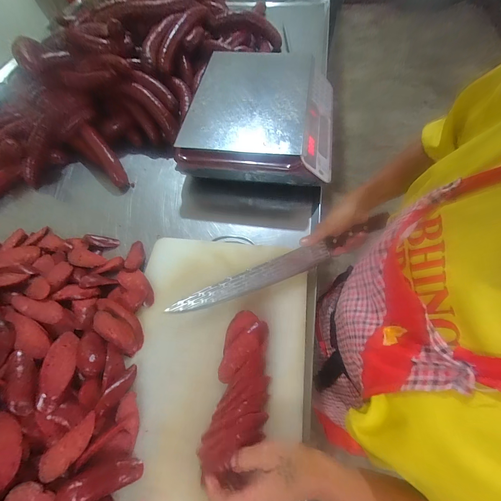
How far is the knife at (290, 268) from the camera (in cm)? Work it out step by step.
Opposite edges: (168, 312), (388, 217)
True size across the line of sight: about 40.9 cm
Apparent size = sqrt((388 - 168)^2 + (312 - 217)^2) = 240 px
Focal length: about 250 px
Distance = focal length * true size / apparent size = 250 * 40.9 / 240 = 42.6 cm
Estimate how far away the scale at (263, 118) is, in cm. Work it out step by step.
Opposite edges: (174, 141), (332, 140)
True size across the line of sight: about 36.6 cm
Apparent size = sqrt((332 - 174)^2 + (141 - 140)^2) = 158 px
Distance = focal length * true size / apparent size = 250 * 36.6 / 158 = 57.9 cm
